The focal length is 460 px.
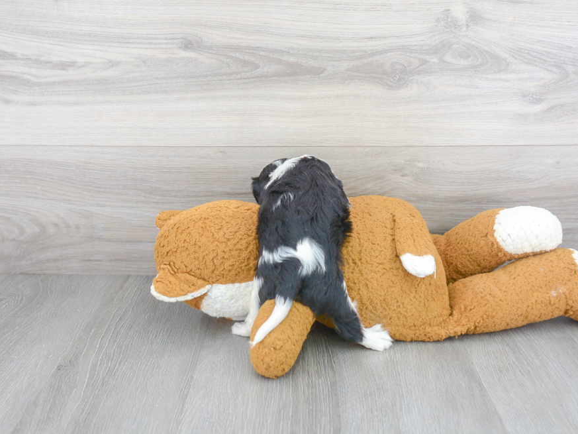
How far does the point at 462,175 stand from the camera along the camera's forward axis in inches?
42.6

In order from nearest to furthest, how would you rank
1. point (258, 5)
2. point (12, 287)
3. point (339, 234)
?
point (339, 234) < point (258, 5) < point (12, 287)

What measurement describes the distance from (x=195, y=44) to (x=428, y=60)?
53cm

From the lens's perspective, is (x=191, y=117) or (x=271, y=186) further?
(x=191, y=117)

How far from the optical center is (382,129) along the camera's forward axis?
3.49 ft

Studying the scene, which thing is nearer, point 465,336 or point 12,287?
point 465,336

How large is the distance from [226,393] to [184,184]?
21.4 inches

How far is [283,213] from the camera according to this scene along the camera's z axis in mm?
809

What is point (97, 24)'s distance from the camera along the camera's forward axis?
1057 mm

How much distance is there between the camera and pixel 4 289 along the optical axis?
3.90ft

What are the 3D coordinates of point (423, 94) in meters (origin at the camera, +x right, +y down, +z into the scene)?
(0.31, -0.28, 1.04)

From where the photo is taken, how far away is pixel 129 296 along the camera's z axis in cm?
113

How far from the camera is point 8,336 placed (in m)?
0.98

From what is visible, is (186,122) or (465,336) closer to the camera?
(465,336)

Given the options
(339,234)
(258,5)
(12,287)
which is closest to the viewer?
(339,234)

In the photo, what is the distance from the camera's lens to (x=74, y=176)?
3.79ft

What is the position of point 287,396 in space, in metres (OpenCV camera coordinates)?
(0.00, 0.30, 0.76)

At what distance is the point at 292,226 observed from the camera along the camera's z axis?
798 millimetres

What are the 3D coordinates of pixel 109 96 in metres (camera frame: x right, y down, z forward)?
(-0.42, -0.28, 1.09)

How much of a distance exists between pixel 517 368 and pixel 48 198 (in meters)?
1.13

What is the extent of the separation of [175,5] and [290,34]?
26 centimetres

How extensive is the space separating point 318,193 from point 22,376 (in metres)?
0.63

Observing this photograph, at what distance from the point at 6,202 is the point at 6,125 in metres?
0.20
